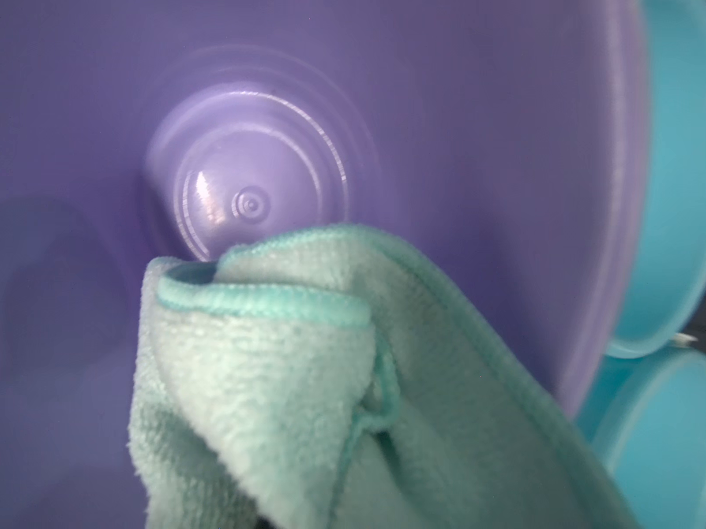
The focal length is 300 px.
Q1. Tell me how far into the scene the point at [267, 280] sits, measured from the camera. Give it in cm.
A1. roughly 6.1 centimetres

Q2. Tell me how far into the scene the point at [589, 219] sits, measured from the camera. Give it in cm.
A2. roughly 6.6 centimetres

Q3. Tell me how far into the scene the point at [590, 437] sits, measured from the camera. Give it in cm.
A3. roughly 23.7 centimetres

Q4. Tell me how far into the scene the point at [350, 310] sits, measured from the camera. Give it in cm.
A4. roughly 6.2 centimetres

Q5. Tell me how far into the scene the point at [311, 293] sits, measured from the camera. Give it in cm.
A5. roughly 5.9 centimetres

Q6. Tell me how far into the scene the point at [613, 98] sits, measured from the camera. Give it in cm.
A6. roughly 6.1 centimetres

